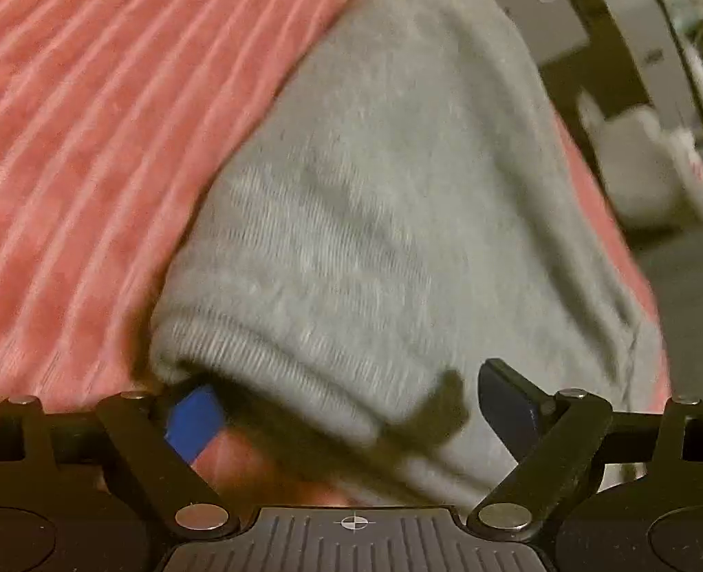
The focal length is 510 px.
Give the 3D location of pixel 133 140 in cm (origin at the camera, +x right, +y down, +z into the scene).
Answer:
(-7.0, -4.6, 15.2)

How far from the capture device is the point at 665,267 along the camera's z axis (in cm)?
155.6

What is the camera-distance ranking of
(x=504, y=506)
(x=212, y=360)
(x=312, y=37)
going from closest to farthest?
(x=504, y=506)
(x=212, y=360)
(x=312, y=37)

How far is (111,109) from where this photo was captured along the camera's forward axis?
0.485 feet

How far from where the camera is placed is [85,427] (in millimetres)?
87

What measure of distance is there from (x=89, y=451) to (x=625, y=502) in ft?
0.300

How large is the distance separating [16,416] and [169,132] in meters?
0.111

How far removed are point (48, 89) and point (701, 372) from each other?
5.326 feet

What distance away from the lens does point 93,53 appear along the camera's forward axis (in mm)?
146

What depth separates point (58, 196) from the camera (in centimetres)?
13.1

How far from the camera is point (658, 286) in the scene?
1.542 m

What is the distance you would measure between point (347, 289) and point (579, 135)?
1.630 meters

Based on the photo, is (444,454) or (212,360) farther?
(444,454)

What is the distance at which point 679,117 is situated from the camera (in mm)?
1351

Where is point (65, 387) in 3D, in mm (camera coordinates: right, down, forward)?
(-75, 28, 120)

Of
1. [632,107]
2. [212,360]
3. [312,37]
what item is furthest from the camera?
[632,107]

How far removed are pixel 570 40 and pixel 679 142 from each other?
43.5cm

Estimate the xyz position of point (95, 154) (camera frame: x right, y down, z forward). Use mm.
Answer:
(-78, -39, 141)

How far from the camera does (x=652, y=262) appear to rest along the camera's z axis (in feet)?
5.278

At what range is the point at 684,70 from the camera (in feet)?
4.060

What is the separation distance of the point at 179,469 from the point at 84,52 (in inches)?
5.48

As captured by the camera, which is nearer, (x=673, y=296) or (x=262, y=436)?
(x=262, y=436)

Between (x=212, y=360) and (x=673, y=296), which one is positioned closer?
(x=212, y=360)
